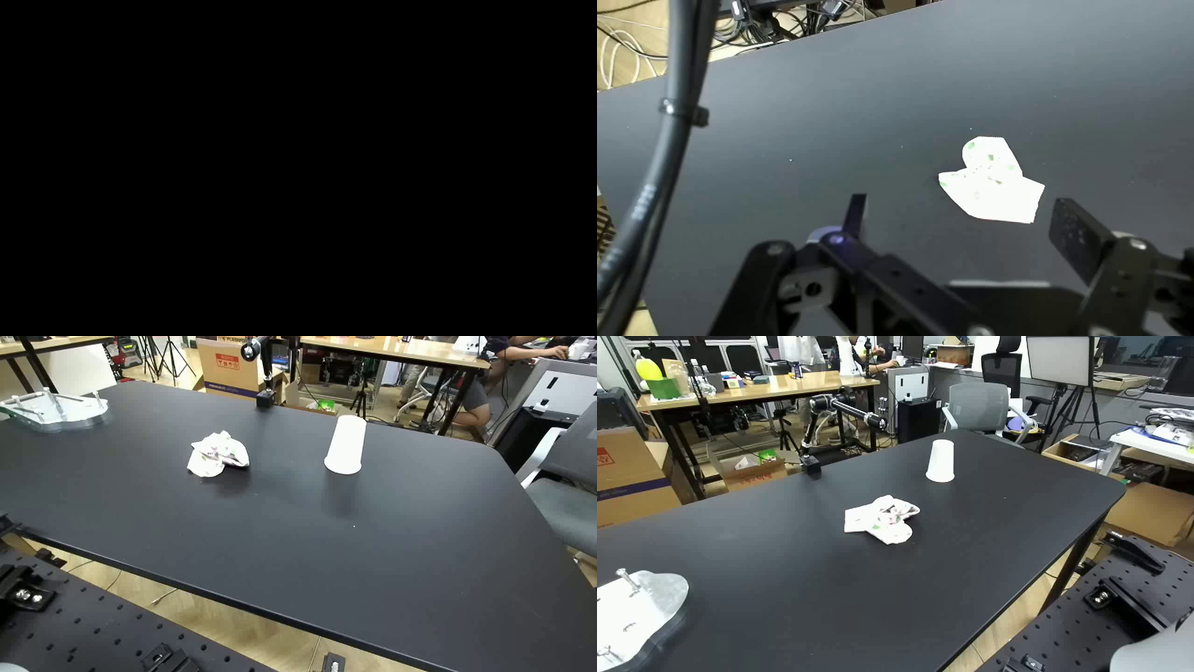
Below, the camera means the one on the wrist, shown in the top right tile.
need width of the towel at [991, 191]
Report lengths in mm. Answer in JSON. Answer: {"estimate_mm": 122}
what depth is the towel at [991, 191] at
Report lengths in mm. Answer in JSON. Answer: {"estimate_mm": 598}
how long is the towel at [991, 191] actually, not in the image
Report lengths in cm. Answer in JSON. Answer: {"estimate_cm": 17.7}
